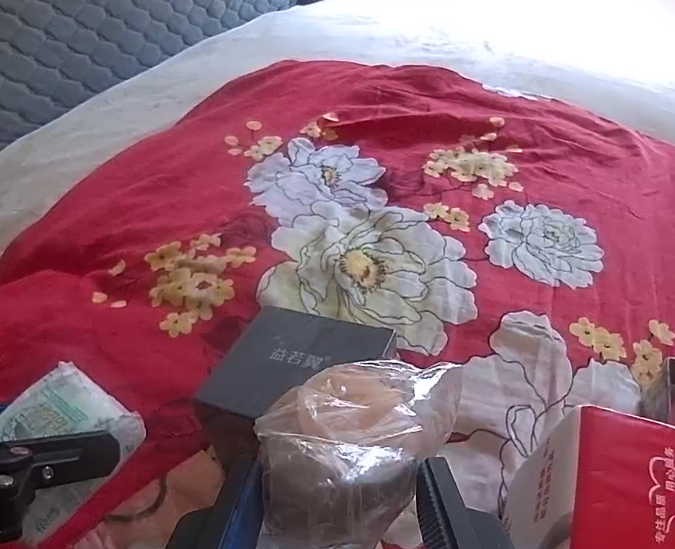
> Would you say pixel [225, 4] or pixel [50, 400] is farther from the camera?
Pixel [225, 4]
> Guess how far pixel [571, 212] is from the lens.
About 40.9 cm
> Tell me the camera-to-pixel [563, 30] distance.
About 93.5 cm
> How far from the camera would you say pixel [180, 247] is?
About 38.2 cm
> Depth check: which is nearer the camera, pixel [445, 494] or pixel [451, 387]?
Pixel [445, 494]
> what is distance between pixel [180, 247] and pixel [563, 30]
About 98.8 cm
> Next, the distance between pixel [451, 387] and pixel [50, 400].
About 16.3 cm
